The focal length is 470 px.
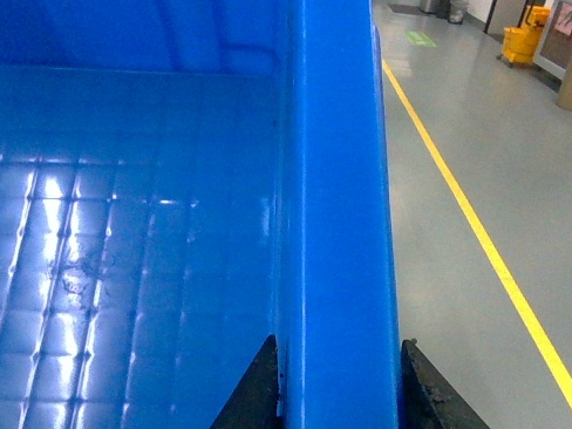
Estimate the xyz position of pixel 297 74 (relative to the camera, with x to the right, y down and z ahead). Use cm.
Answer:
(0.2, -2.8, 9.5)

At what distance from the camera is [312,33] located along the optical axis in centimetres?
9.9

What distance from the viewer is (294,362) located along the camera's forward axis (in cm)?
7.0

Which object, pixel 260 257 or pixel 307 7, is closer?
pixel 307 7

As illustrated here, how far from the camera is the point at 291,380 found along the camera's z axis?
0.225 ft

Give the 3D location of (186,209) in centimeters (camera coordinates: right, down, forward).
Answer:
(-5.3, -0.3, 25.2)

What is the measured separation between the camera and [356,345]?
71mm

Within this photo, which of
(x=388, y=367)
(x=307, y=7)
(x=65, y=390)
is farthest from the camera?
(x=65, y=390)

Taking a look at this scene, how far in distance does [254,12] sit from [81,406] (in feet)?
0.702

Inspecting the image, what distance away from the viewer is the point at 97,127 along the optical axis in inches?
10.72

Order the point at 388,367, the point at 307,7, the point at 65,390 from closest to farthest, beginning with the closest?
the point at 388,367 → the point at 307,7 → the point at 65,390

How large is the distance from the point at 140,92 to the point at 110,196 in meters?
0.070

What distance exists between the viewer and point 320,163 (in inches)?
3.26

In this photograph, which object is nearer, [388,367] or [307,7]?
[388,367]

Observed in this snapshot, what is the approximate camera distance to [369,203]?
0.261ft

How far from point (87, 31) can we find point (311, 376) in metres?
0.259

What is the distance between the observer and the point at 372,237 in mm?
77

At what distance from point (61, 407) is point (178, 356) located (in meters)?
0.056

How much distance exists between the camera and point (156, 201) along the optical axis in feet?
0.831

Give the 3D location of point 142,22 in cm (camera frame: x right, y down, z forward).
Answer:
(-7.7, -10.2, 25.7)

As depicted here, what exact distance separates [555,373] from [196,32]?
160.7 centimetres
